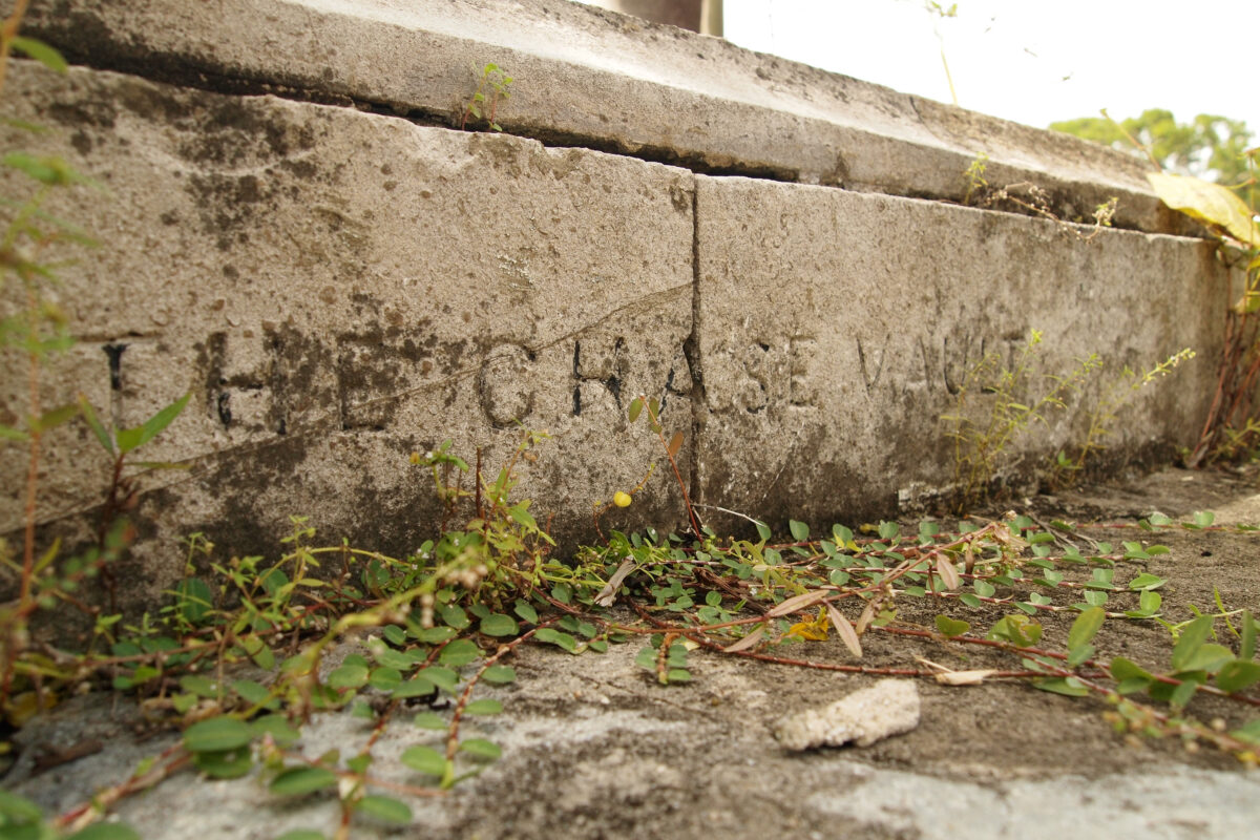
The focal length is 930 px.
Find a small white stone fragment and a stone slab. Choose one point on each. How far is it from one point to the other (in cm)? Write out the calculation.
Small white stone fragment: pixel (855, 718), depth ≈ 38.6 cm
Stone slab: pixel (911, 339), depth ≈ 73.9 cm
Offset in the image plane ≈ 22.9 cm
Depth offset = 73.9 − 38.6 = 35.3 cm
Total distance = √(offset in the image plane² + depth offset²) = √(22.9² + 35.3²) = 42.1 cm
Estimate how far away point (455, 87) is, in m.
0.530
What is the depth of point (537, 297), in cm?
54.6
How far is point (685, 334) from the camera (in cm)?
61.2
